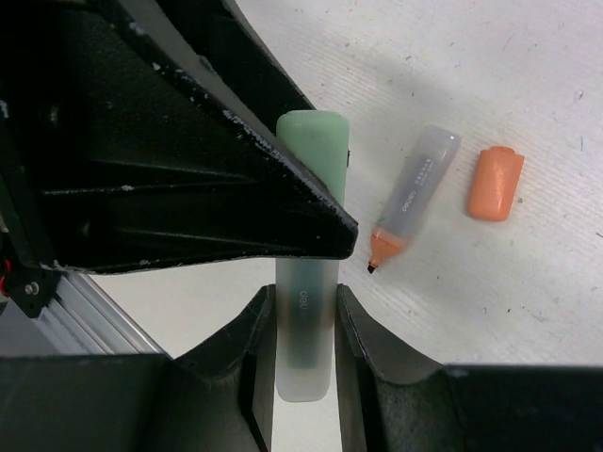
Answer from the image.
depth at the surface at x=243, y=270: 299mm.
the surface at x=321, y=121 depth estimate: 113mm.
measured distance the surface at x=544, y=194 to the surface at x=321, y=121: 171mm.
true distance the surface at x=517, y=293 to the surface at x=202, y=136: 216mm.
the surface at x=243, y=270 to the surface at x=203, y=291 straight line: 45mm.
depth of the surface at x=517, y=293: 226mm.
